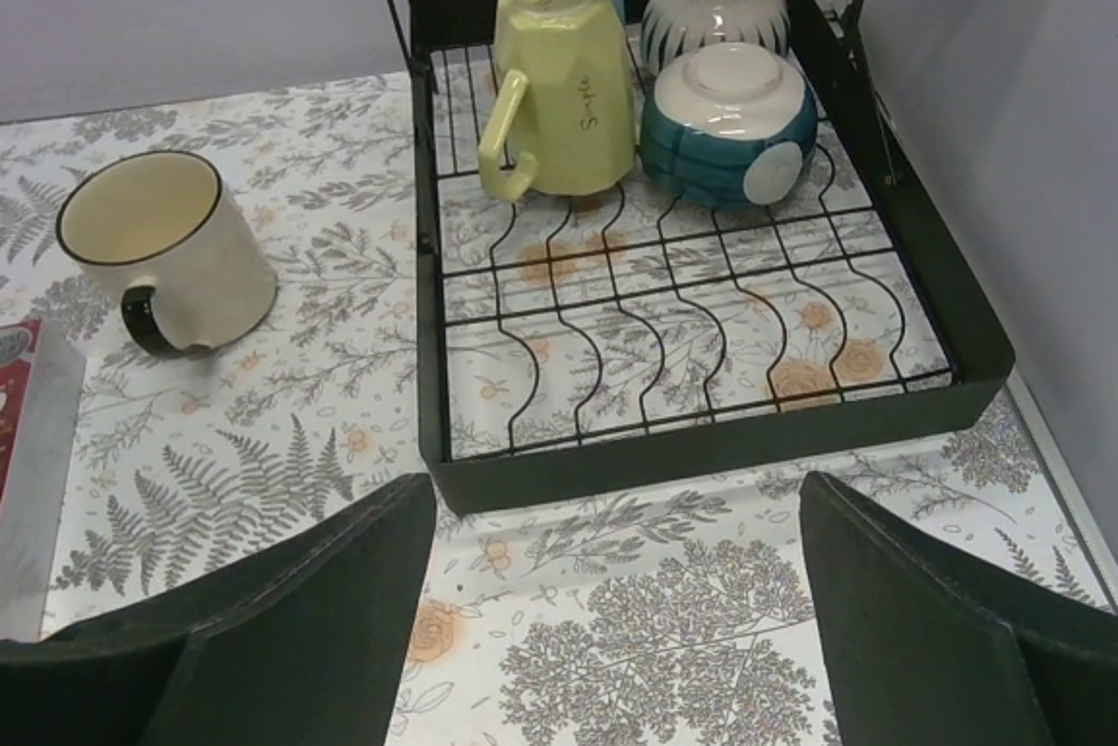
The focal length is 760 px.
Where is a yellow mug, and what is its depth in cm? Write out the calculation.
Pixel: (566, 123)
Edge pixels: (502, 86), (630, 86)
Apparent size = 630 - 502 = 128 px
Real size ~ 7.7 cm
Distance = focal length * real size / apparent size = 760 * 7.7 / 128 = 45.7 cm
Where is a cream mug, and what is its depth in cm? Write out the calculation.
Pixel: (157, 229)
Edge pixels: (112, 163), (218, 345)
Apparent size = sqrt((218 - 112)**2 + (345 - 163)**2) = 211 px
Real size ~ 11.7 cm
Distance = focal length * real size / apparent size = 760 * 11.7 / 211 = 42.1 cm
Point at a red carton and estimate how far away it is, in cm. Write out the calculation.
Pixel: (41, 365)
Edge pixels: (42, 322), (42, 621)
Apparent size = 621 - 322 = 299 px
Real size ~ 16.8 cm
Distance = focal length * real size / apparent size = 760 * 16.8 / 299 = 42.7 cm
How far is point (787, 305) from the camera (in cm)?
46.2
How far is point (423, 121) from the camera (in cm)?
48.2
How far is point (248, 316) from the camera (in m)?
0.47
